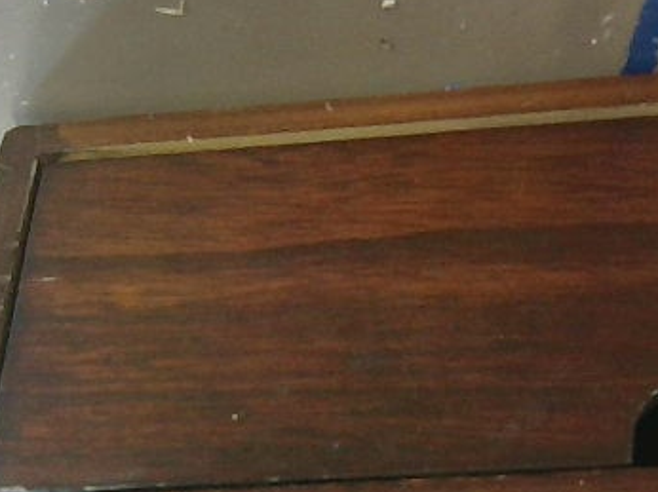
Say how far the spot at (33, 152) is from the spot at (339, 120). Give it in cm.
Answer:
8.8
How far back from the lens is the spot at (339, 120)? Give it in cm.
Answer:
25.3
Estimate depth: the spot at (217, 107). Give it in cm.
Answer:
26.0
Check whether the distance from the camera to the spot at (588, 137) exceeds 20cm.
Answer:
Yes.
